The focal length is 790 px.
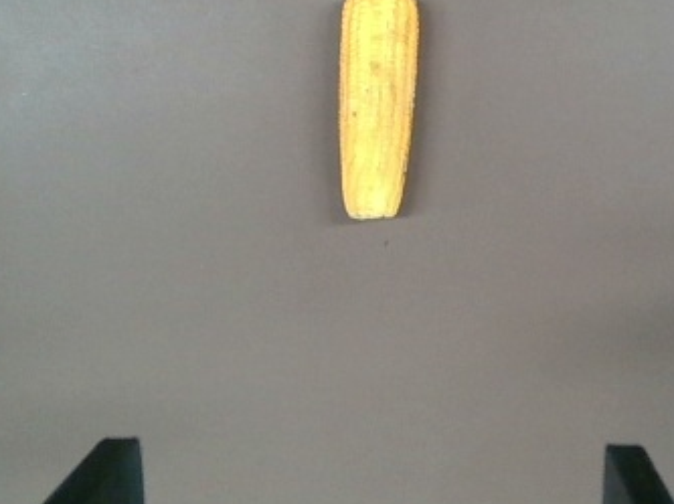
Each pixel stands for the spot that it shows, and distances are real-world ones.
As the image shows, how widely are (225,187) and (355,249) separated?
0.339 feet

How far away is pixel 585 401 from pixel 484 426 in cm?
7.8

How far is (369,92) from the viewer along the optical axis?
504mm

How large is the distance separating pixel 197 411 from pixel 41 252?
16.3 centimetres

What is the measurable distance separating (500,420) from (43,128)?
1.296ft

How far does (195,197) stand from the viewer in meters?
0.578

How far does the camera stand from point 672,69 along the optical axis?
52.7 cm

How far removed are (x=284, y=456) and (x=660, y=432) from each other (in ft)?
0.936

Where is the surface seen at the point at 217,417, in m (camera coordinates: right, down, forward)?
(-0.087, 0.122, 0.612)

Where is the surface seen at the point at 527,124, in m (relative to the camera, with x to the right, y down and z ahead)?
(0.136, -0.091, 0.545)

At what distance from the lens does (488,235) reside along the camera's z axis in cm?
56.4

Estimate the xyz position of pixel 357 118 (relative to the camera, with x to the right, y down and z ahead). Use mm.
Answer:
(14, -88, 510)

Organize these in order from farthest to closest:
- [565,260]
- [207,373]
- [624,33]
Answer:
[207,373] → [565,260] → [624,33]

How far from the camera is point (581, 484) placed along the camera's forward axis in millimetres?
598

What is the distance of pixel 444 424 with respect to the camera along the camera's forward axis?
597mm

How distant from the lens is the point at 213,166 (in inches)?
22.54

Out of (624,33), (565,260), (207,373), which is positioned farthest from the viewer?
(207,373)

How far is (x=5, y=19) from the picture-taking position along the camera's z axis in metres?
0.564

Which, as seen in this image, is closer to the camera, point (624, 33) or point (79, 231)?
point (624, 33)

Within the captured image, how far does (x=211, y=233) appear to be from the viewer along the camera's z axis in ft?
1.913

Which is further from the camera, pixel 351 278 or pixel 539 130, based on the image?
pixel 351 278

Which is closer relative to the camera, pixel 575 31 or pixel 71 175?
pixel 575 31

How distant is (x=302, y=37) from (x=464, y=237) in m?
0.184
